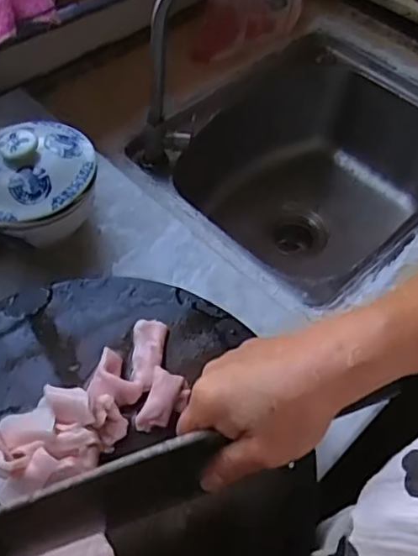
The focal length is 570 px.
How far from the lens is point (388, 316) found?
0.326m

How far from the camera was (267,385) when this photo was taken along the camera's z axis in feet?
1.037

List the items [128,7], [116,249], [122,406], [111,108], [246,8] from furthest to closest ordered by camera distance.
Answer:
[111,108] → [246,8] → [128,7] → [116,249] → [122,406]

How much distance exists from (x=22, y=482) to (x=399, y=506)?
256 millimetres

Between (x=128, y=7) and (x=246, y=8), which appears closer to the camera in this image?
(x=128, y=7)

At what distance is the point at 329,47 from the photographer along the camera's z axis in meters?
0.944

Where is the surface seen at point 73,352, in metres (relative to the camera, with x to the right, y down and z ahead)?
(-0.117, 0.064, 0.498)

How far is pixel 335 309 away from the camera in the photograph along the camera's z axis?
0.651 meters

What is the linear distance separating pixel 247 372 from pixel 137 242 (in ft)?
1.027

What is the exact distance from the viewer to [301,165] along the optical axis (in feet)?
3.406

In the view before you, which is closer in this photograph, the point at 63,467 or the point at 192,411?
the point at 192,411

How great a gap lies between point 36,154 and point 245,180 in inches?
20.97

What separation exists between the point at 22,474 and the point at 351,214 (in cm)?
76.4

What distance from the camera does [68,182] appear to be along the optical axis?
541mm

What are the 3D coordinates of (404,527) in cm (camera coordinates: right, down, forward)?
(9.5, 12.0, 28.6)

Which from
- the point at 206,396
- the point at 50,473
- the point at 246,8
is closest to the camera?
the point at 206,396

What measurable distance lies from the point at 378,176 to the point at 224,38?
0.363 meters

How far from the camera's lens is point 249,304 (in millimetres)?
581

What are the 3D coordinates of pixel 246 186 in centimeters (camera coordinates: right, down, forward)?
(6.8, -16.4, 102.0)

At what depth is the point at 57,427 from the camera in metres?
0.432

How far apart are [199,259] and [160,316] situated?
11.3 centimetres

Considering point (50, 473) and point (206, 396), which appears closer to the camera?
point (206, 396)

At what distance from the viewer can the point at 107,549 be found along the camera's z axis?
1.330 ft
